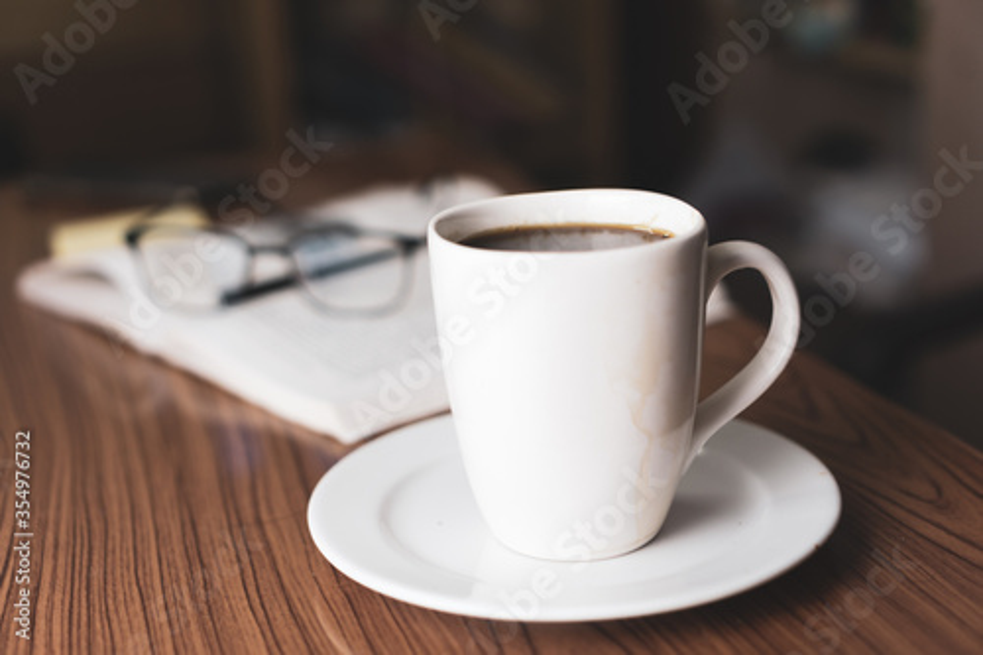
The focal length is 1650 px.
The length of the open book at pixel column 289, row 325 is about 29.3 cm.
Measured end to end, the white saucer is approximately 15.9 cm.
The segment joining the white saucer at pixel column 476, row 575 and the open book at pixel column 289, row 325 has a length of 24.2 cm.
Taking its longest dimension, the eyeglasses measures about 12.5 cm.
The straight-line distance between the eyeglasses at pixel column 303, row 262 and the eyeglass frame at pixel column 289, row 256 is 0.9 cm.
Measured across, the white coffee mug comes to 9.6 cm.
